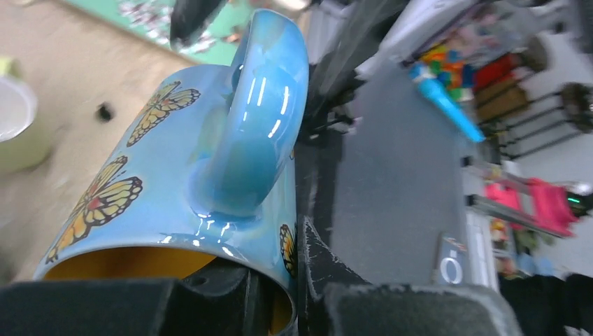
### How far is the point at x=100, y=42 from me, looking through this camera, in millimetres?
480 mm.

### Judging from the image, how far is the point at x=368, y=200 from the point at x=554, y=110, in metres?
2.195 m.

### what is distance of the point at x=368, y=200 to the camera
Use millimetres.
623 mm.

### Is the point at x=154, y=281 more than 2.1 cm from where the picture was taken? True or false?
True.

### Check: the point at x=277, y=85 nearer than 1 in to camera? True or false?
False.

